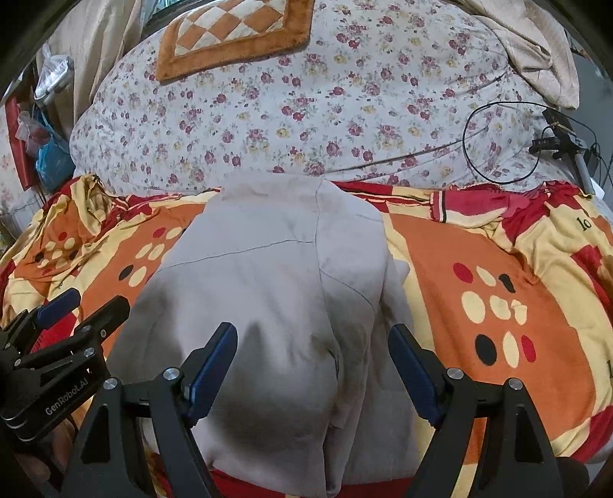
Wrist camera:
Prompt: Between the spot at (408, 148) and the spot at (140, 373), which is further from where the shot was taken?
Response: spot at (408, 148)

Prompt: Between the spot at (192, 232) and the spot at (307, 235), which is further from where the shot was taken?
Response: spot at (192, 232)

Prompt: Between the spot at (410, 89) and the spot at (211, 263), which is further from where the shot was taken?
Response: spot at (410, 89)

Prompt: The spot at (447, 182) is how far from the camera, in cm?
Response: 40.1

Prompt: dist the spot at (140, 373) to the spot at (410, 89), in cm?
Response: 59.8

Prompt: Distance from the spot at (307, 235) to the spot at (192, 232), in cm?
Response: 11.8

